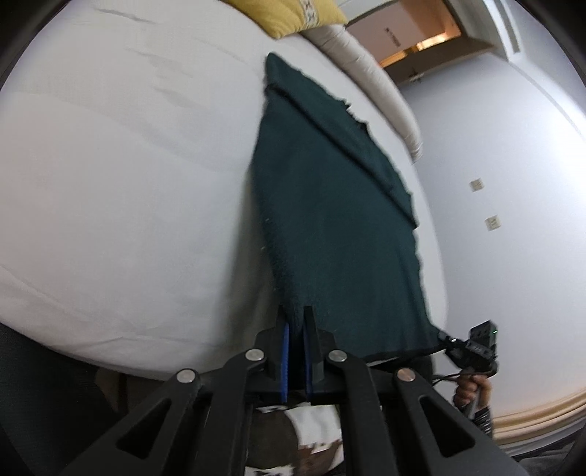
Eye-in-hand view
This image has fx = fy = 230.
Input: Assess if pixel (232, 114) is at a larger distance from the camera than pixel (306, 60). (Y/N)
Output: N
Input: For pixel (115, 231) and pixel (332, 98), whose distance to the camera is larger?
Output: pixel (332, 98)
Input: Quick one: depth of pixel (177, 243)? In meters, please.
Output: 0.125 m
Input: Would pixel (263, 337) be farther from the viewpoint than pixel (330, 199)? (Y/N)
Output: N
